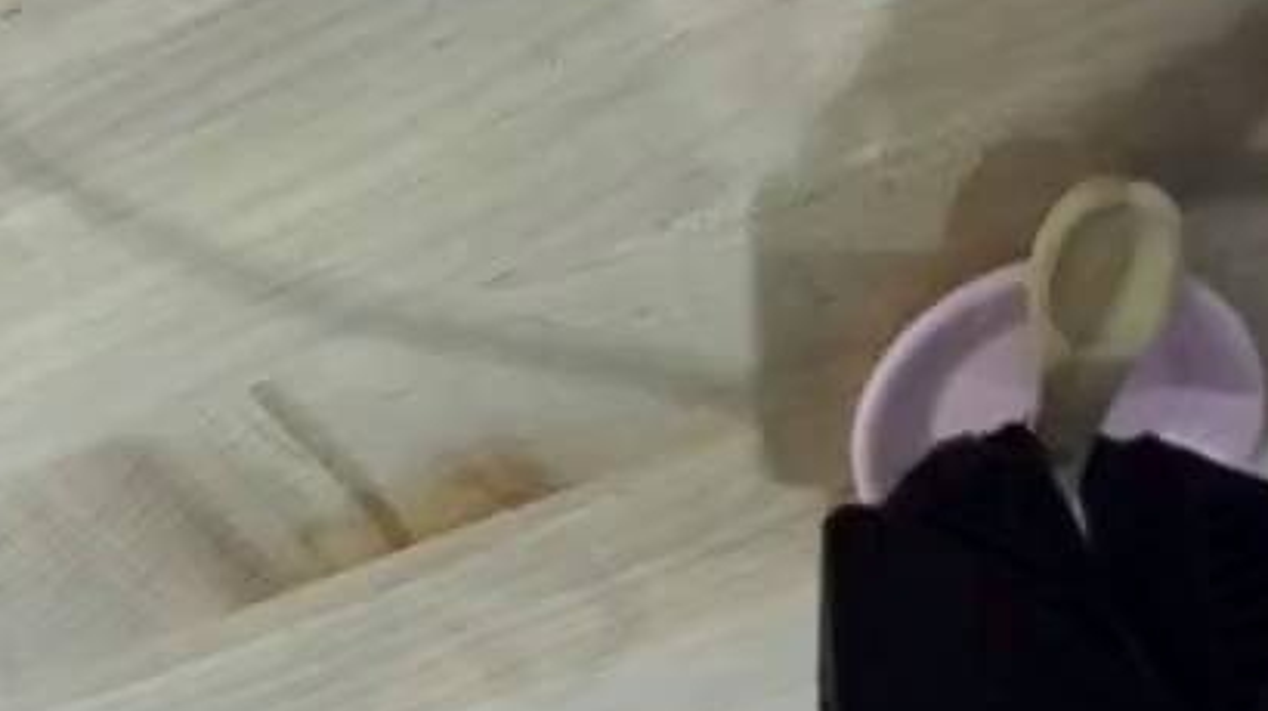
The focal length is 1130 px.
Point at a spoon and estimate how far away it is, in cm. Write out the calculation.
Location: (1105, 270)
Endpoints: (1031, 324), (1164, 324)
Apparent size = 1164 − 1031 = 133 px
Physical size ≈ 2.2 cm
Depth = focal length × physical size ÷ apparent size = 1130 × 2.2 ÷ 133 = 18.7 cm
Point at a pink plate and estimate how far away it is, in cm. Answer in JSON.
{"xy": [954, 372], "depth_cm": 21.3}
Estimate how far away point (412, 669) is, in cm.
25.1
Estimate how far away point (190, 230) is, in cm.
19.3
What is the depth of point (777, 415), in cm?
22.3
